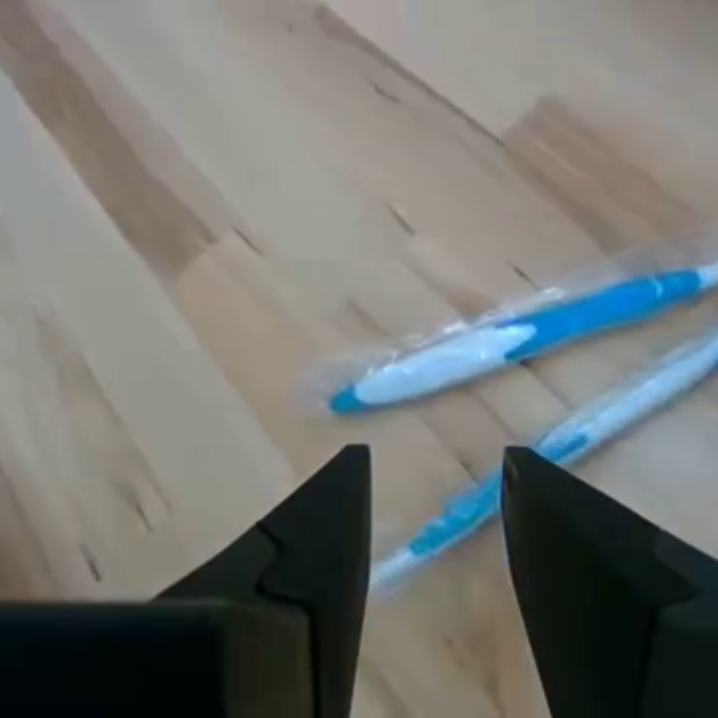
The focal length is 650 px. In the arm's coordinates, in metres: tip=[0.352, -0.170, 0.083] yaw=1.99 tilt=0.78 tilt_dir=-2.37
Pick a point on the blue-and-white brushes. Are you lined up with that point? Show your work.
Blue-and-white brushes: pixel (613, 318)
Going straight down, the gripper lands at: (513, 529)
Error right in the image ≈ 0.035 m
Error up in the image ≈ 0.060 m
Image right, in the arm's axes = (cos(yaw), sin(yaw)) = (cos(1.99), sin(1.99)) = (-0.407, 0.913)
Image up, in the arm's axes = (-sin(yaw), cos(yaw)) = (-0.913, -0.407)
Move = error right · image right + error up · image up = 0.035 · (-0.407, 0.913) + 0.060 · (-0.913, -0.407) = (-0.069, 0.008) m
New position = tip + move = (0.352, -0.170) + (-0.069, 0.008) = (0.283, -0.162) m
Distance to move = √((-0.069)² + 0.008²) = 0.069 m
Lined up (within 0.02 m)? 0.069 ≥ 0.02, so no
